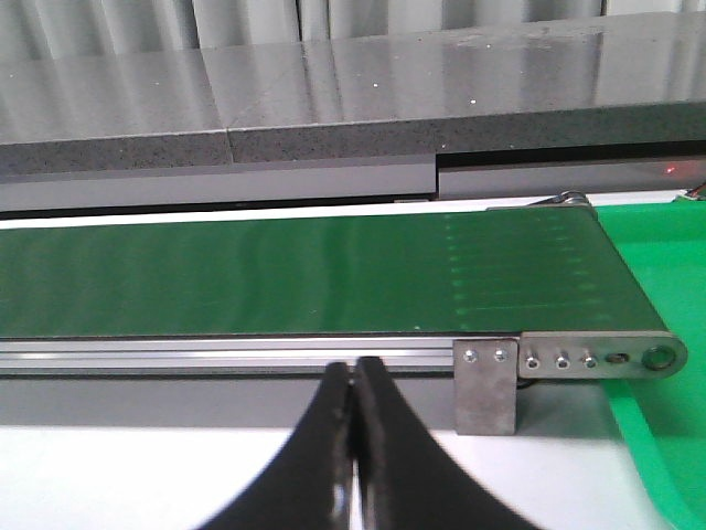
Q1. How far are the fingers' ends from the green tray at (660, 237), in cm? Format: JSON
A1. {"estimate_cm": 43.4}

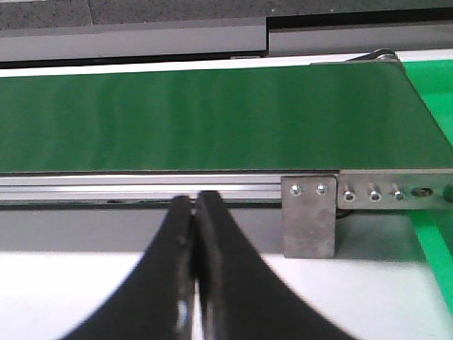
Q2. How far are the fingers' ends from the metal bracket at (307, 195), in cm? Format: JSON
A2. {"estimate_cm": 18.5}

